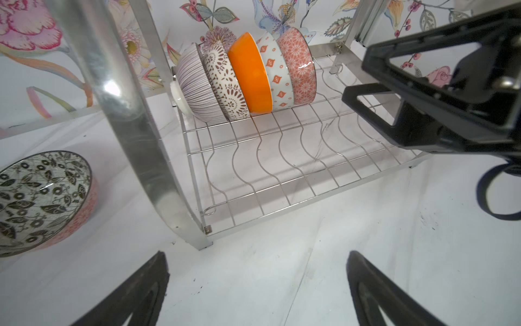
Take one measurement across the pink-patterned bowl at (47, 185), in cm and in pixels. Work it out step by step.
Actual size ~ 11.5 cm
Edges: (48, 151), (48, 246)
Apparent size = 246 - 151 = 95 px
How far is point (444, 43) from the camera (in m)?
0.108
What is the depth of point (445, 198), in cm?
30.8
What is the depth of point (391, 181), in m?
0.317
